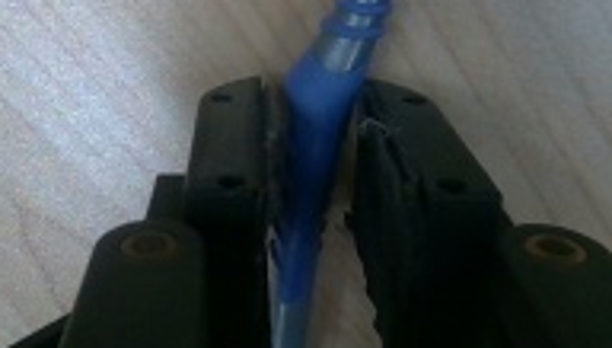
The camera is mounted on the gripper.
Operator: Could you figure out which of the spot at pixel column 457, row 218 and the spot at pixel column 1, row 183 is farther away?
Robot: The spot at pixel column 1, row 183 is the more distant one.
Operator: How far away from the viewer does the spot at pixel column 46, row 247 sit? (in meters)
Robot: I'd estimate 0.115 m.
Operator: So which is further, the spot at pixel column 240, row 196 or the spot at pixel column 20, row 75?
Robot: The spot at pixel column 20, row 75, it's more distant.
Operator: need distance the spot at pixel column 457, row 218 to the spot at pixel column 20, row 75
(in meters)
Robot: Best guess: 0.071 m.
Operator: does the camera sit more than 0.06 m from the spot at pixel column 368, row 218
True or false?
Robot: true
